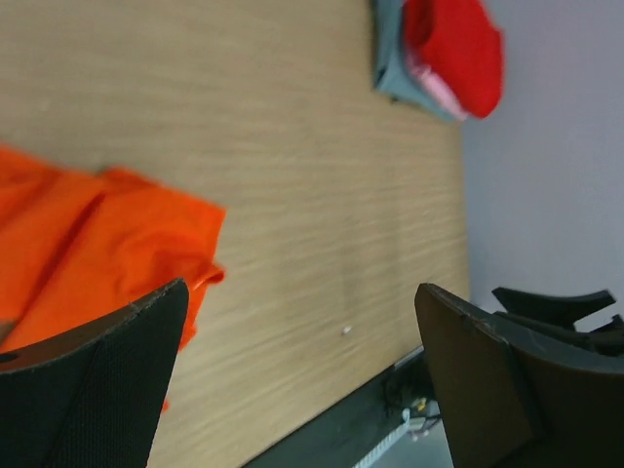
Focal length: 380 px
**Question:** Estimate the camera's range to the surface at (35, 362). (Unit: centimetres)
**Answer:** Approximately 6.7 cm

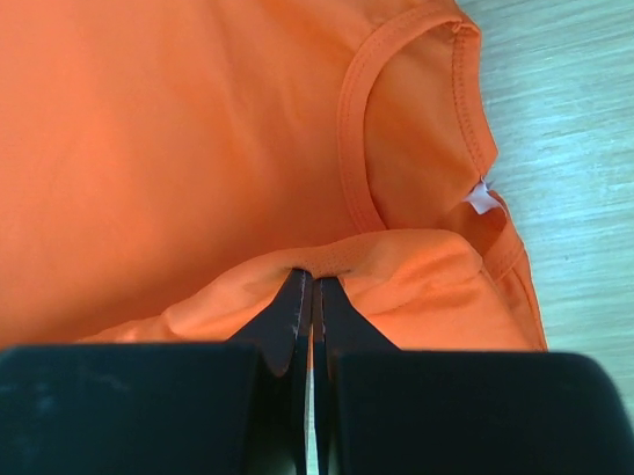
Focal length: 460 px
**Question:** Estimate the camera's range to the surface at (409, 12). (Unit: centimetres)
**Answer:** Approximately 22.4 cm

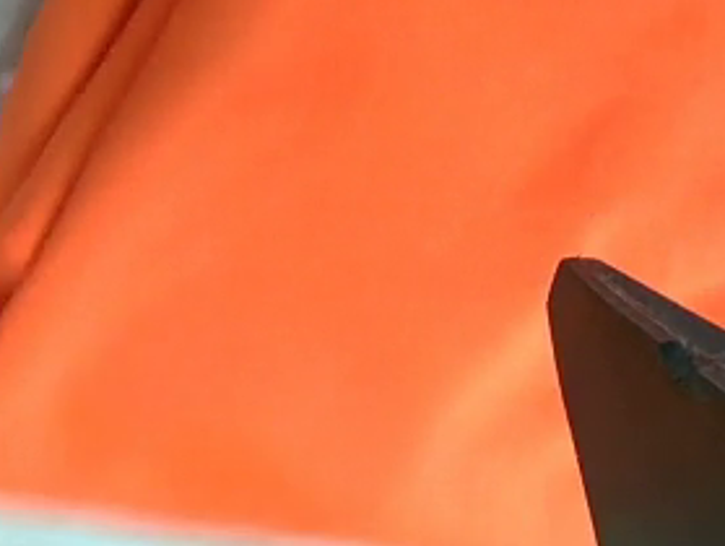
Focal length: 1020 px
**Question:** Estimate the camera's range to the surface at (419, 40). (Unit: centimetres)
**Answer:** Approximately 20.4 cm

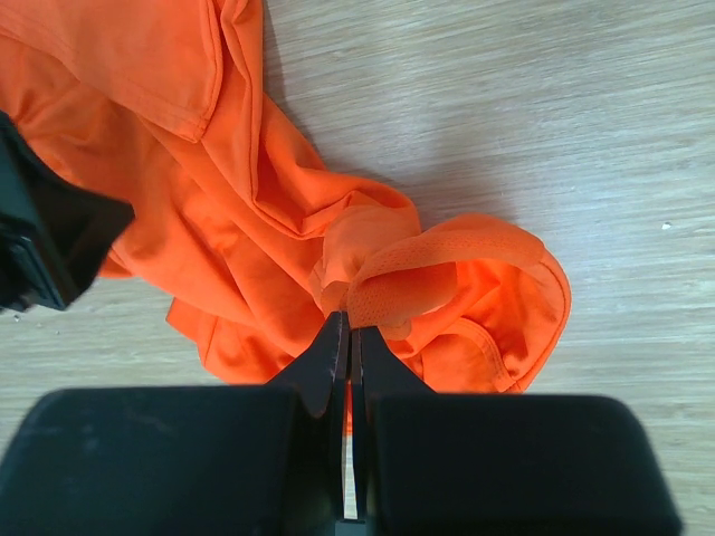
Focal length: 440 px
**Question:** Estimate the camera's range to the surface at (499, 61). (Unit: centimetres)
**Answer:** Approximately 24.7 cm

